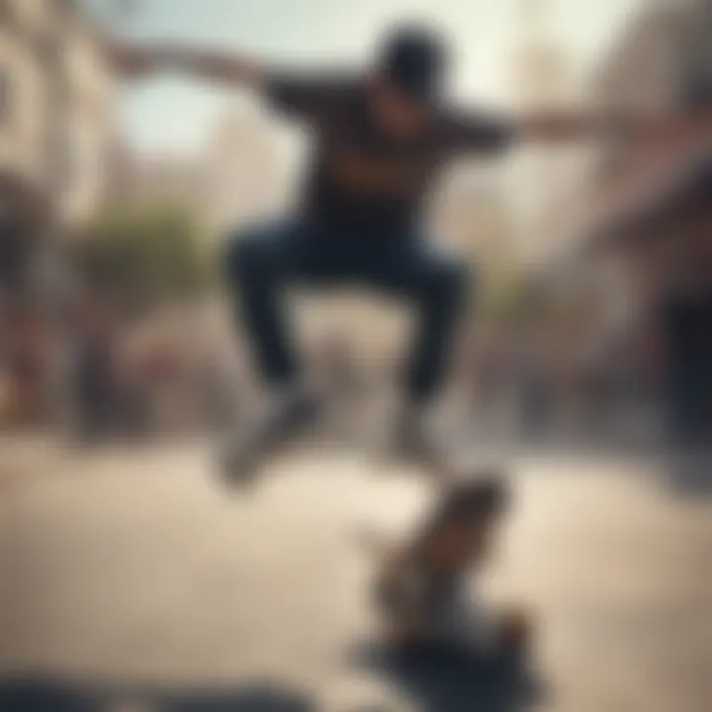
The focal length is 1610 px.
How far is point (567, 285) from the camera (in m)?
4.722
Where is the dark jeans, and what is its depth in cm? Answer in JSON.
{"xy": [344, 266], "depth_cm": 470.2}
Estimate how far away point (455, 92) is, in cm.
475.3
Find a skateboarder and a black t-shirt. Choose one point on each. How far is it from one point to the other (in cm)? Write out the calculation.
Skateboarder: at (358, 209), depth: about 471.7 cm
Black t-shirt: at (372, 155), depth: about 473.3 cm
Difference across the image: about 16.3 cm
Depth difference = 473.3 - 471.7 = 1.6 cm
Total distance = sqrt(difference across the image^2 + depth difference^2) = sqrt(16.3^2 + 1.6^2) = 16.4 cm
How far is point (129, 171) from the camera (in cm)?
475.0
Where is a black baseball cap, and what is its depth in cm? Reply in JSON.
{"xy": [414, 61], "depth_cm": 476.0}
